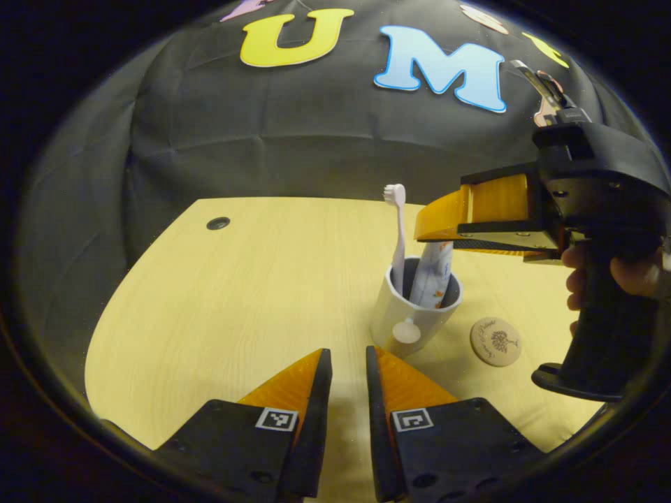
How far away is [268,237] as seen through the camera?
1.438 ft

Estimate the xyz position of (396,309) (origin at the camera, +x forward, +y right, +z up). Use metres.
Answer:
(0.199, 0.058, -0.062)

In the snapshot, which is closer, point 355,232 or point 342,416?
point 342,416

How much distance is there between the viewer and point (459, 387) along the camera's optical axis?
0.635 ft

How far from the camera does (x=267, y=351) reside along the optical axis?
23.5 cm

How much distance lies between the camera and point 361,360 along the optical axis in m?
0.234

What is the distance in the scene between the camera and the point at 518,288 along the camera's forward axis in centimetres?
34.2

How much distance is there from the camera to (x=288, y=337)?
0.838 ft

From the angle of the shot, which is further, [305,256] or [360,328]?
[305,256]

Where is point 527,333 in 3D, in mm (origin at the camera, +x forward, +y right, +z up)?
(250, 327, -159)

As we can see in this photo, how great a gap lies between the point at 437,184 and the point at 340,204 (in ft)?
1.003

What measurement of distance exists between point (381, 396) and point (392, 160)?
0.622 meters

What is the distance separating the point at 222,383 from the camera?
18.8cm

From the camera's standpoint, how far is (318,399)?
81 mm

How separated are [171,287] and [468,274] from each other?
54.1 centimetres

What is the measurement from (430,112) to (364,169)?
278 mm

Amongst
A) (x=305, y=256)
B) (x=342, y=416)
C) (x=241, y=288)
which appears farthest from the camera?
(x=305, y=256)

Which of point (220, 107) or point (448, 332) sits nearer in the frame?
point (448, 332)

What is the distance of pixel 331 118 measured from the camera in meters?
0.503

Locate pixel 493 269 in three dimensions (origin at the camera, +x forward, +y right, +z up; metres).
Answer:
(0.391, 0.339, -0.042)

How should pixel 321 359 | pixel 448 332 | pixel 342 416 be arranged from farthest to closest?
1. pixel 448 332
2. pixel 342 416
3. pixel 321 359

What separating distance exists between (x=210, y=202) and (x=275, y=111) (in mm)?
351

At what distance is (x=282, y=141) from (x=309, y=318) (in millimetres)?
536
